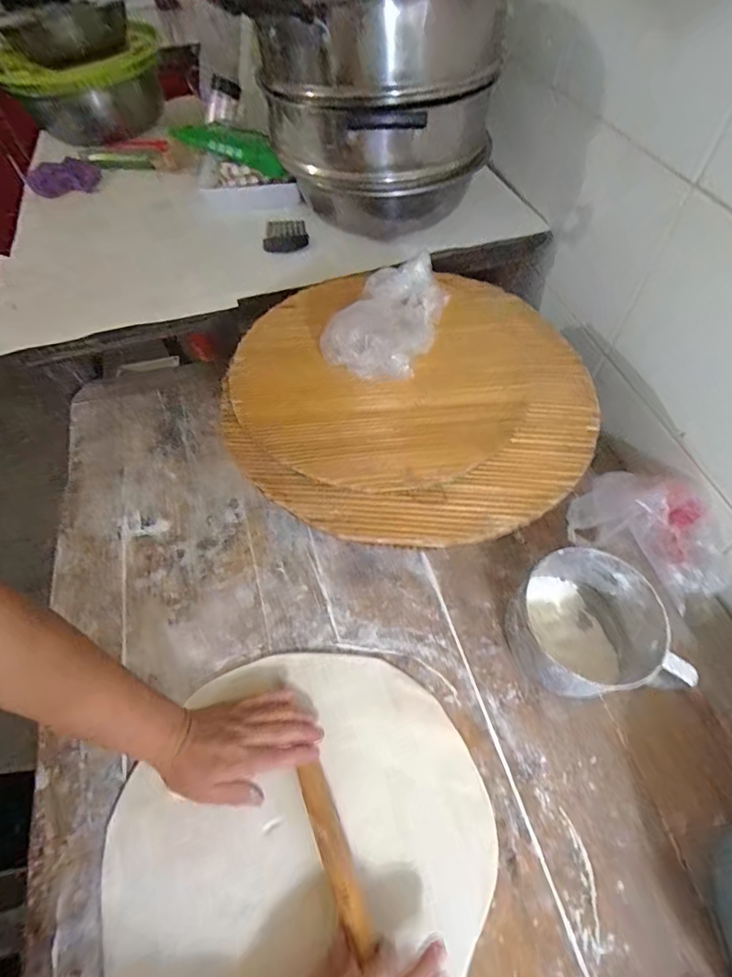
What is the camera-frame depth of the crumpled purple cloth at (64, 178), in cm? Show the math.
Edge pixels: (26, 183), (101, 172)
Real size across the view: about 14.3 cm
Apparent size = sqrt((101 - 26)^2 + (183 - 172)^2) = 76 px
Focal length: about 460 px
Depth = focal length * real size / apparent size = 460 * 14.3 / 76 = 86.6 cm
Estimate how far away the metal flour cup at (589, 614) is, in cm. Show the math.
Edge pixels: (504, 623), (669, 623)
Real size across the view: about 18.5 cm
Apparent size = 669 - 504 = 165 px
Depth = focal length * real size / apparent size = 460 * 18.5 / 165 = 51.6 cm
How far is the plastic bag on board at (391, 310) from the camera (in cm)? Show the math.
Edge pixels: (430, 256), (331, 364)
Real size across the view: about 18.1 cm
Apparent size = sqrt((430 - 331)^2 + (364 - 256)^2) = 147 px
Depth = focal length * real size / apparent size = 460 * 18.1 / 147 = 56.6 cm
